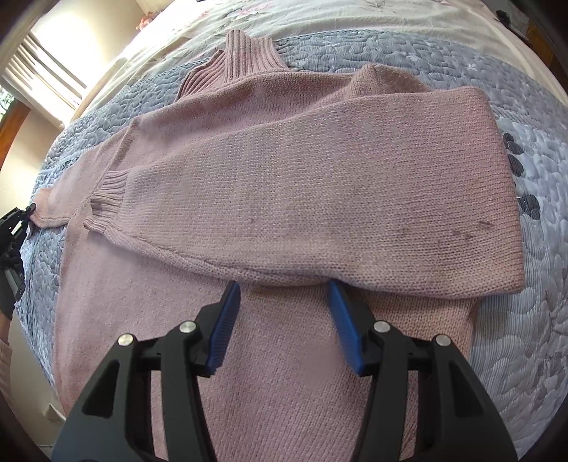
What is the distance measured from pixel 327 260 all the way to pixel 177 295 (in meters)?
0.11

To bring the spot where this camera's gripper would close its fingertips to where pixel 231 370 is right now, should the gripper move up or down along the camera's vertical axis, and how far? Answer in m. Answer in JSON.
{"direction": "down", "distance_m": 0.047}

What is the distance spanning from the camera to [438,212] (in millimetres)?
96

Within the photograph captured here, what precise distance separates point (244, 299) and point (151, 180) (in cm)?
15.2

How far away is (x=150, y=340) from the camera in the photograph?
0.07 m

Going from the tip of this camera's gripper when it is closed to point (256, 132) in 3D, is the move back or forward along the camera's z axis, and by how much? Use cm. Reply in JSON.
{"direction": "forward", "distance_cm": 3.7}

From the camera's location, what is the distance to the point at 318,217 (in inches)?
4.86

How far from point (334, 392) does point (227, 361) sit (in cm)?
6.6

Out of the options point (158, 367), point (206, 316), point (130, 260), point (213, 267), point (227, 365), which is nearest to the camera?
point (158, 367)

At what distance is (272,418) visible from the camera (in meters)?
0.09

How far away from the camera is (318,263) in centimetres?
11.3

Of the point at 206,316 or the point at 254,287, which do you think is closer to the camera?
the point at 206,316

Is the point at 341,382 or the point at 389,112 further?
the point at 389,112

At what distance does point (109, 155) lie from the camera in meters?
0.24

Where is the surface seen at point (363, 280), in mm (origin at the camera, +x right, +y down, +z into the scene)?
(39, 23, 101)

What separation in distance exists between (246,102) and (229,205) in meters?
0.12

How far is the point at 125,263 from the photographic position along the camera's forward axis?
0.17 metres

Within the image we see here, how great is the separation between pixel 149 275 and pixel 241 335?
97 mm

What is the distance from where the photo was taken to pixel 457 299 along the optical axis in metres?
0.08

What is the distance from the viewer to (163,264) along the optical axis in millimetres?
154

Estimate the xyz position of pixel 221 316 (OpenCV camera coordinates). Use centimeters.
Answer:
(-2.8, 3.7, 8.8)

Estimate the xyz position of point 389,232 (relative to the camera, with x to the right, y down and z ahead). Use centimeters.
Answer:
(5.5, 0.0, 10.5)

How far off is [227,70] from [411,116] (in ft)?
0.71

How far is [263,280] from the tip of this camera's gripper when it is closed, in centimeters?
1.7

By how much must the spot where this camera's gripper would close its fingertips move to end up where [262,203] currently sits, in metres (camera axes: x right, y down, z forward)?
(-0.016, -0.056, 0.014)

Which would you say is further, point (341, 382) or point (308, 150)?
point (308, 150)

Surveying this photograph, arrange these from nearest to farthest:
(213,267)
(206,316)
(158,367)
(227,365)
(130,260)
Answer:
1. (158,367)
2. (206,316)
3. (227,365)
4. (213,267)
5. (130,260)
